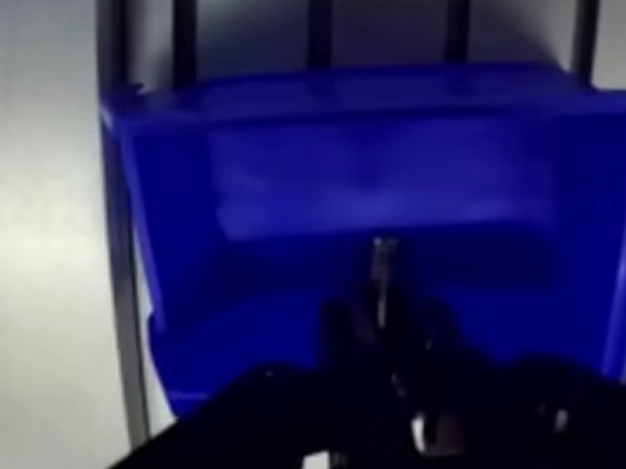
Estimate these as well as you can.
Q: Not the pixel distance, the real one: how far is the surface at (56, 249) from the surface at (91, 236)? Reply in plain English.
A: A straight line from the surface at (56, 249) to the surface at (91, 236) would be 0.018 m long.
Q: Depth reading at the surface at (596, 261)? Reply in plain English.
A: From the look of it, the surface at (596, 261) is 0.203 m from the camera.
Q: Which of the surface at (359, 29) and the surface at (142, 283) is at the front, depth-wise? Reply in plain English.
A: In the depth comparison of the surface at (359, 29) and the surface at (142, 283), the closer one is the surface at (359, 29).
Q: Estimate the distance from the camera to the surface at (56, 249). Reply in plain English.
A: The range from the camera to the surface at (56, 249) is 0.255 m.
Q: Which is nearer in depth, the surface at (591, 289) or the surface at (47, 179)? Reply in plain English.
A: Measured from the camera, the closer of the surface at (591, 289) and the surface at (47, 179) is the surface at (591, 289).
